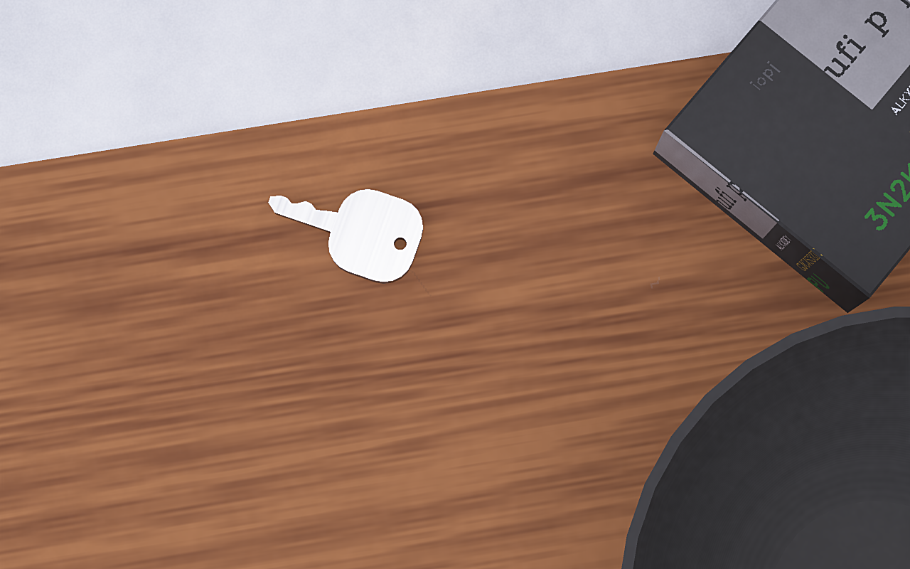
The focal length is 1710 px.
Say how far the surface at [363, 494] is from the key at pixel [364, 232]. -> 7.9 cm
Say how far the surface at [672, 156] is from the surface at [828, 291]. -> 6.3 cm
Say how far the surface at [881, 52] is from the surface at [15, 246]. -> 26.8 cm
